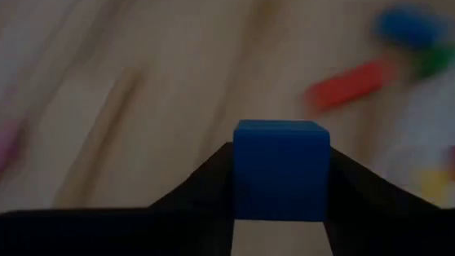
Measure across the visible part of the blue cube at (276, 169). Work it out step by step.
True size ≈ 3.0 cm
Edge pixels: (234, 169), (328, 171)
Size in the image = √((328 - 234)² + (171 - 169)²) = 94 px
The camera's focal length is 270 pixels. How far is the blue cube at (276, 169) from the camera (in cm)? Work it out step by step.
Distance from the camera = focal length · true size / size in the image = 270 · 3.0 / 94 = 8.6 cm
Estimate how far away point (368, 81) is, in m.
0.24
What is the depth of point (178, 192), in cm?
6.6
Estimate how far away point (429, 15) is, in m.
0.28
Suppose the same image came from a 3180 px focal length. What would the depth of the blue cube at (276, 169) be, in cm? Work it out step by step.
Distance from the camera = focal length · true size / size in the image = 3180 · 3.0 / 94 = 101.5 cm
